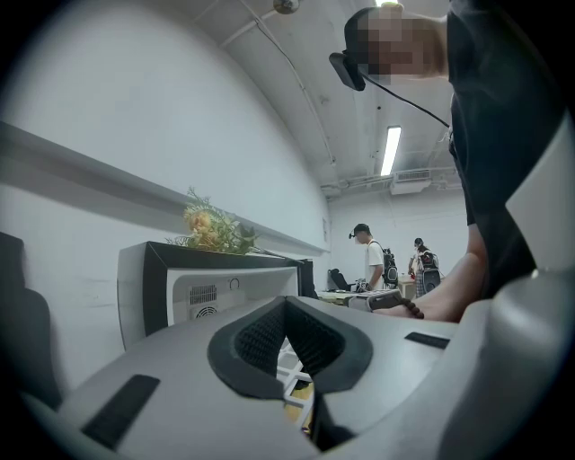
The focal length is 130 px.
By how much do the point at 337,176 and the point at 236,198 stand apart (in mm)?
2627

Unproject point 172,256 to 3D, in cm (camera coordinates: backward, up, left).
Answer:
(-10.8, -2.6, 11.0)

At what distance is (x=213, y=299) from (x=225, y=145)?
33.76 inches

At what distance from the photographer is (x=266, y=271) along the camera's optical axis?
0.879ft

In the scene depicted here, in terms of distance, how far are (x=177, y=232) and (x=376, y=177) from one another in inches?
142.34

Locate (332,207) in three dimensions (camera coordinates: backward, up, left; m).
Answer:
(-3.575, 0.607, -1.280)

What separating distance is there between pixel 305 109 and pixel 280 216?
1488 mm

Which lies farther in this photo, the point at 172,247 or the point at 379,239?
the point at 379,239

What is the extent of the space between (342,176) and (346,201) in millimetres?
803

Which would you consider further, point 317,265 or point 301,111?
point 317,265

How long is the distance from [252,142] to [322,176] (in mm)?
2119

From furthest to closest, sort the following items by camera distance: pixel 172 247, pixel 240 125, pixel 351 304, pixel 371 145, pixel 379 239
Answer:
1. pixel 379 239
2. pixel 371 145
3. pixel 240 125
4. pixel 351 304
5. pixel 172 247

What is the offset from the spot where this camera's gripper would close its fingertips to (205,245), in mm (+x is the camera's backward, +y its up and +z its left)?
(-100, 27, 145)

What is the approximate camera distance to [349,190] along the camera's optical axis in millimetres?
3333

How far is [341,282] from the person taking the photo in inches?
107.83

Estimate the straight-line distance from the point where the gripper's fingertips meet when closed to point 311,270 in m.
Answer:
0.34

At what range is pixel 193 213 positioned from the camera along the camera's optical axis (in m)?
0.22

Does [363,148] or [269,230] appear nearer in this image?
[269,230]

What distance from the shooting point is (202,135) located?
59.3 centimetres

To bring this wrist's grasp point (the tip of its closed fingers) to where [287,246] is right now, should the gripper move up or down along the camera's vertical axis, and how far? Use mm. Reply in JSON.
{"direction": "down", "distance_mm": 138}

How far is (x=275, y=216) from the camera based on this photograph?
1.21m

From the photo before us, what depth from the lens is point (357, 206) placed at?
329.6cm

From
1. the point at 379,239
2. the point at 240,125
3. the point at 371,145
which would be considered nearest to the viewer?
the point at 240,125

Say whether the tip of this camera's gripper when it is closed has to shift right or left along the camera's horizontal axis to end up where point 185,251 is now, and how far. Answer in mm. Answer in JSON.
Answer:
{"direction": "left", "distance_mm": 113}

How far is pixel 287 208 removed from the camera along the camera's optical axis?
145.3 centimetres

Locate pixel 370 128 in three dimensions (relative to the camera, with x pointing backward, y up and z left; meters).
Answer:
(-1.671, 1.630, -1.358)

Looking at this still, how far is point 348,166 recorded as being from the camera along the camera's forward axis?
2577 mm
